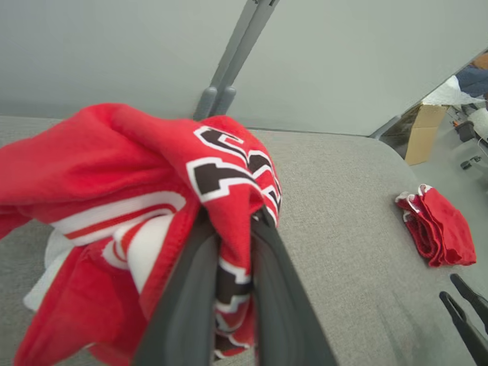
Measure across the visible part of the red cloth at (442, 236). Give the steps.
Actual span ~ 13.3 cm
Opposite edges: (419, 186), (455, 264)
Span in the image = sqrt((455 - 419)**2 + (264 - 186)**2) = 86 px
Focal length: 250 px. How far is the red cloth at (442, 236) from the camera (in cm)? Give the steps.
Depth = focal length * actual span / span in the image = 250 * 13.3 / 86 = 38.7 cm
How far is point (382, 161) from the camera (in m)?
0.484
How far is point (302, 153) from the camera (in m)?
0.395
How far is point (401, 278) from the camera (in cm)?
34.7
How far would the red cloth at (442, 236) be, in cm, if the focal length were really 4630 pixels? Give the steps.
Depth = focal length * actual span / span in the image = 4630 * 13.3 / 86 = 716.0 cm
